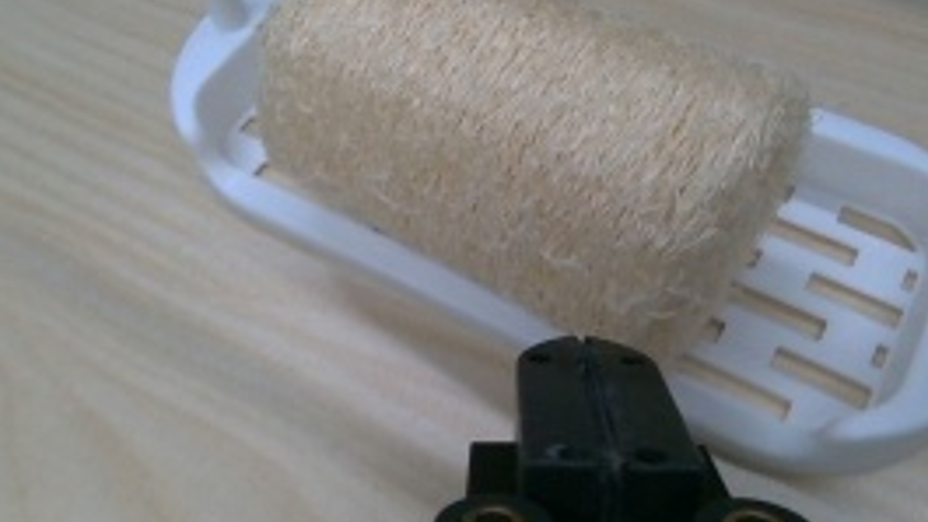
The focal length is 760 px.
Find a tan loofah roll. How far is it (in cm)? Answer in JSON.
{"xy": [558, 145], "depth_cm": 10.4}
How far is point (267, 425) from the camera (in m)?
0.137
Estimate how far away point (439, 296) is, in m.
0.143
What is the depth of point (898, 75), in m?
0.167
